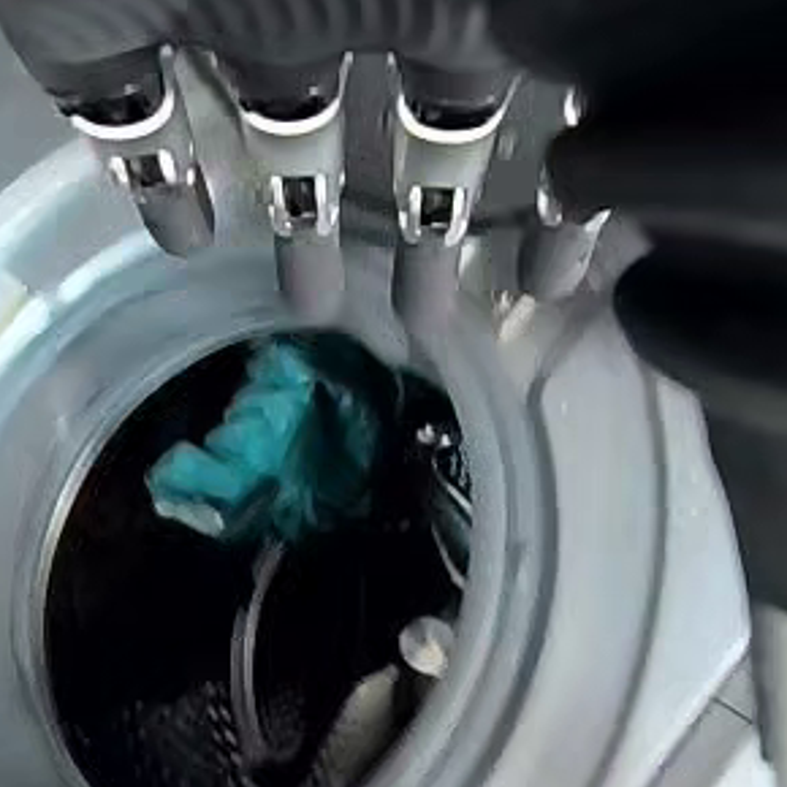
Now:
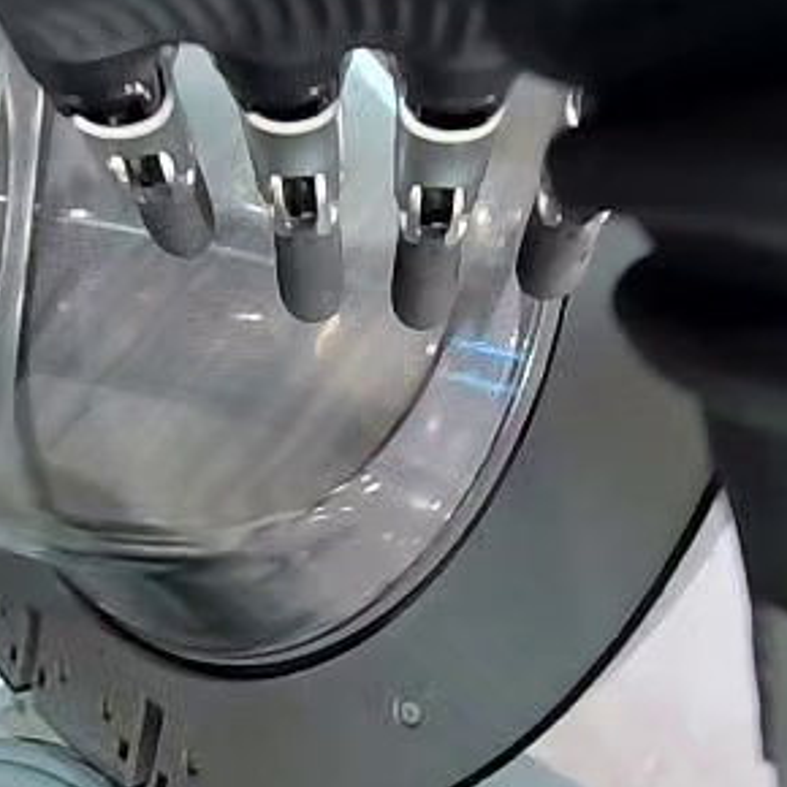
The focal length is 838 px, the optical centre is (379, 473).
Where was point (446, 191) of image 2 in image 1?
on the gripper
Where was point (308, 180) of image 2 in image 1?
on the gripper
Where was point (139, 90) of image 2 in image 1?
on the gripper
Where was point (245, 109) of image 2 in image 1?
on the gripper
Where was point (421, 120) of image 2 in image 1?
on the gripper
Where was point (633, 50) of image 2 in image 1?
on the gripper
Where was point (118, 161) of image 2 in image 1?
on the gripper
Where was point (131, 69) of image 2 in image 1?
on the gripper
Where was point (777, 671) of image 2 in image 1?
on the gripper
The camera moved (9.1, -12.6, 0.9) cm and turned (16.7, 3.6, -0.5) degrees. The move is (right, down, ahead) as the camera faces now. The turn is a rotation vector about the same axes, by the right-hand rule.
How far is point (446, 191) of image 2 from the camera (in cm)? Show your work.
In image 1: it moves with the camera, so can't triangulate
Estimated depth: about 14.5 cm
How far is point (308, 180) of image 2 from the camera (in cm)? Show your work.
In image 1: it moves with the camera, so can't triangulate
Estimated depth: about 15.1 cm
